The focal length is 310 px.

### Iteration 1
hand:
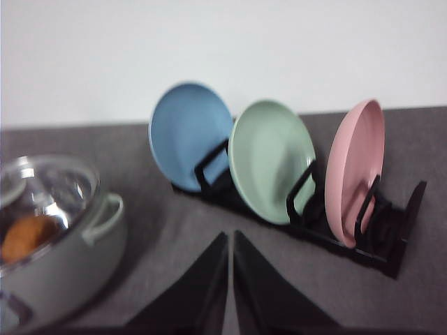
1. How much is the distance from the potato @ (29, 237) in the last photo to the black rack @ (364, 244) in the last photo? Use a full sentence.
The straight-line distance between the potato @ (29, 237) in the last photo and the black rack @ (364, 244) in the last photo is 45.9 cm.
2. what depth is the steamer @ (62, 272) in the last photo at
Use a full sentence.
From the look of it, the steamer @ (62, 272) in the last photo is 38.0 cm from the camera.

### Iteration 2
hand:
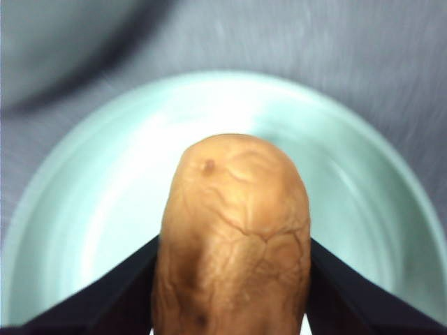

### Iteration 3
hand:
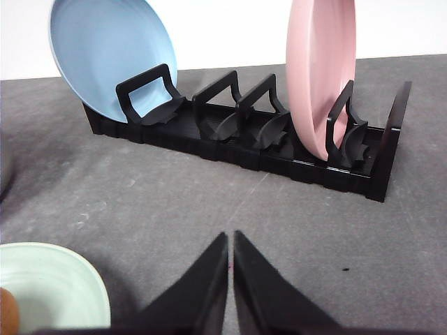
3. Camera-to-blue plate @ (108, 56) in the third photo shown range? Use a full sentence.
Seen from the camera, the blue plate @ (108, 56) in the third photo shown lies at a depth of 45.1 cm.
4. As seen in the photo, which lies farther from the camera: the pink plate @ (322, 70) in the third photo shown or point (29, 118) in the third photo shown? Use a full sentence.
Checking the pink plate @ (322, 70) in the third photo shown against point (29, 118) in the third photo shown, the farther from the camera turns out to be point (29, 118) in the third photo shown.

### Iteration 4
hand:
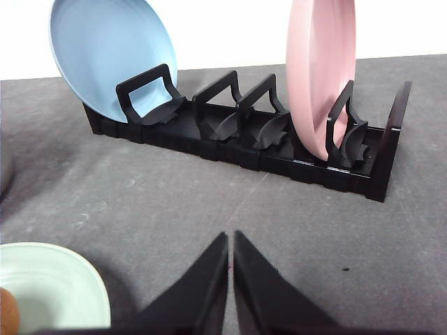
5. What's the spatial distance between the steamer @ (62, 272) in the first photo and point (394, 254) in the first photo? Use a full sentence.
Measured point to point, the steamer @ (62, 272) in the first photo and point (394, 254) in the first photo are 40.8 cm apart.
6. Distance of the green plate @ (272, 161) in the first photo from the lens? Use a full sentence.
The green plate @ (272, 161) in the first photo sits 52.1 cm from the camera.
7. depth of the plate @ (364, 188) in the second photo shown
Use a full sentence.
The plate @ (364, 188) in the second photo shown appears at a camera distance of 15.2 cm.
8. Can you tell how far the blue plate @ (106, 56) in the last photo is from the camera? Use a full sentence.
The distance from the camera to the blue plate @ (106, 56) in the last photo is 44.7 cm.
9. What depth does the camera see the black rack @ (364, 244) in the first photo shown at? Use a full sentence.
The black rack @ (364, 244) in the first photo shown has a depth from the camera of 43.2 cm.
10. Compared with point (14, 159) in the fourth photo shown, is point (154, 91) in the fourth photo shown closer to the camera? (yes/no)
no
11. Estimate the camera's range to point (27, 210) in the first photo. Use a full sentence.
The distance between the lens and point (27, 210) in the first photo is 53.3 cm.
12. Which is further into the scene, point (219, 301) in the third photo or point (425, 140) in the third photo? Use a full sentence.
Between point (219, 301) in the third photo and point (425, 140) in the third photo, the object deeper in the scene is point (425, 140) in the third photo.
